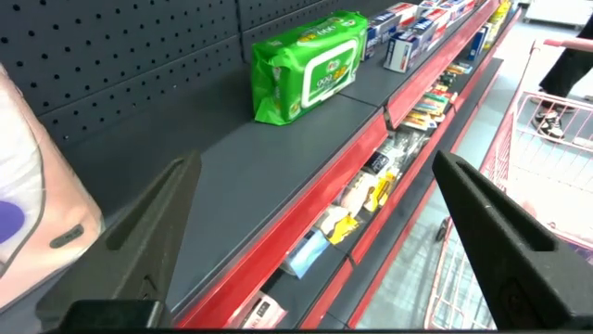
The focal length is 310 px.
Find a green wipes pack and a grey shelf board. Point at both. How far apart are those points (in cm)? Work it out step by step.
Green wipes pack: pixel (307, 65), depth ≈ 39.2 cm
Grey shelf board: pixel (269, 176), depth ≈ 36.5 cm
Difference in the image plane ≈ 15.0 cm
Depth difference = 39.2 - 36.5 = 2.7 cm
Total distance = sqrt(difference in the image plane^2 + depth difference^2) = sqrt(15.0^2 + 2.7^2) = 15.2 cm
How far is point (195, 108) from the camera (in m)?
0.486
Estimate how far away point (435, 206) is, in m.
1.464
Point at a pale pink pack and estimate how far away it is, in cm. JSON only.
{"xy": [42, 209], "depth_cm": 24.6}
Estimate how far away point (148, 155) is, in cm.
40.3
